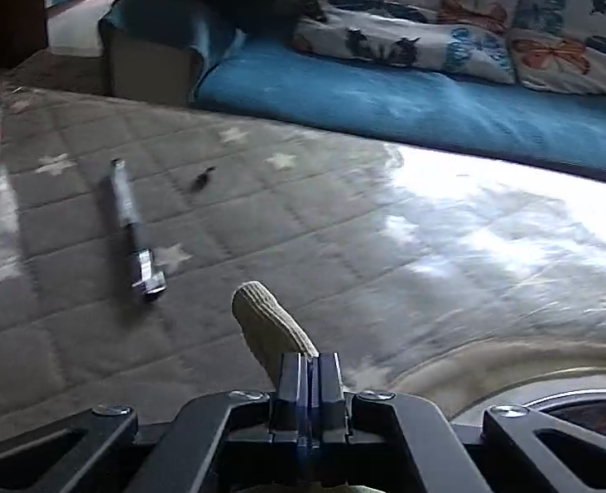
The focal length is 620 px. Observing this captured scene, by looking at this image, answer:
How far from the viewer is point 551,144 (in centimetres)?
123.6

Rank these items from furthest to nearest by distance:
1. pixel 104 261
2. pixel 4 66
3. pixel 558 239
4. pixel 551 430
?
pixel 4 66 → pixel 558 239 → pixel 104 261 → pixel 551 430

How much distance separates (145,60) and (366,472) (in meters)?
1.28

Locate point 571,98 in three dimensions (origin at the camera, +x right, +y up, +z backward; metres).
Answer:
(0.709, 0.386, -1.484)

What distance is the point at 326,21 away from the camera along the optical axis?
1.57 meters

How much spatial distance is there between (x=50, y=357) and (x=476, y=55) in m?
1.47

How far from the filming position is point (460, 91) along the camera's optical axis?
4.644 feet

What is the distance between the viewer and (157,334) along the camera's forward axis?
0.979 ft

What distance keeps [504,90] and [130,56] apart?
90.5cm

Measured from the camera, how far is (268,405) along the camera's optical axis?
4.29 inches

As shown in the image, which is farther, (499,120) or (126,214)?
(499,120)

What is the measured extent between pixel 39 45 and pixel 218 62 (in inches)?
59.09

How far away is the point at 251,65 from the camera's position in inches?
56.02

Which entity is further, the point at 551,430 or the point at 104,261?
the point at 104,261

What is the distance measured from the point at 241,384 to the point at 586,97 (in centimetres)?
153.5

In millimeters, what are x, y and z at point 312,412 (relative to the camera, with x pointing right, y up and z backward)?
(2, -31, -111)

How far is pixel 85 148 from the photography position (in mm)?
440

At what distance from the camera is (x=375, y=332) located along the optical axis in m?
0.31

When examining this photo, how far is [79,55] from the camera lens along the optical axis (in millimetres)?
2386

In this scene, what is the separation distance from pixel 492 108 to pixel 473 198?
1.03 metres

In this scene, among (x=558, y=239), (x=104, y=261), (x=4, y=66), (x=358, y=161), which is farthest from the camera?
(x=4, y=66)

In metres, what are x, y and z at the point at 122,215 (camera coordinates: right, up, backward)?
(-0.110, 0.018, -0.364)

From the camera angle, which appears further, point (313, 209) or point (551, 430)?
point (313, 209)
